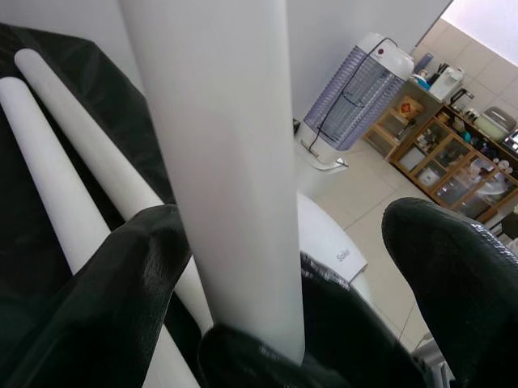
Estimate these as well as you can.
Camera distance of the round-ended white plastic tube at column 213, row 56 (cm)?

5.6 centimetres.

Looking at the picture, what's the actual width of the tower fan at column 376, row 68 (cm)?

18.2 centimetres.

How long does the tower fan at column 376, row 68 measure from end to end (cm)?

38.7 centimetres.

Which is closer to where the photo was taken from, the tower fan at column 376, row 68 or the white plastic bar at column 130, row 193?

The white plastic bar.

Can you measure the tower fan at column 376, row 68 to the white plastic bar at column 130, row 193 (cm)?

84.5 centimetres.

